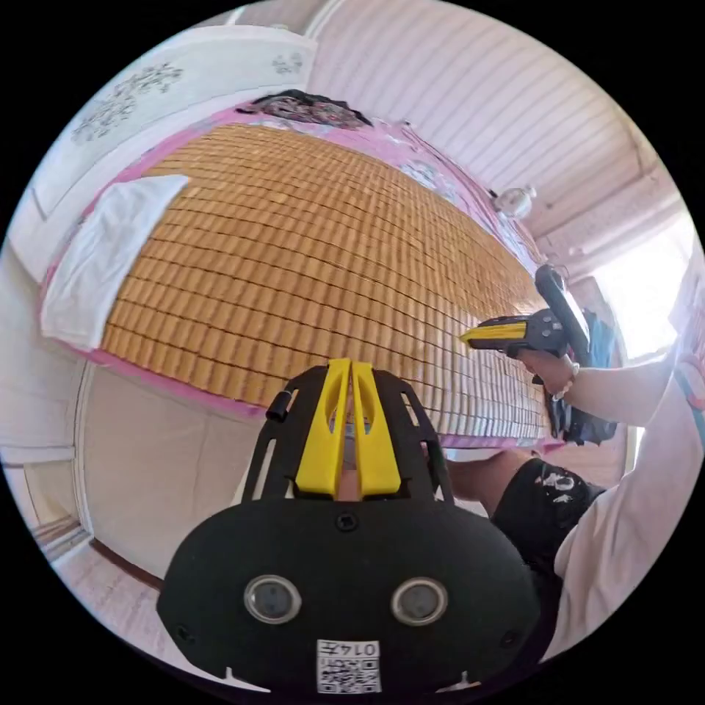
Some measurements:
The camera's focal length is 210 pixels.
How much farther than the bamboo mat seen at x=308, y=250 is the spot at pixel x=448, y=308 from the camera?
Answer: about 119 mm
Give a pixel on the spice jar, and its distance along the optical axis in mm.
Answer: I can't find the spice jar in this picture.
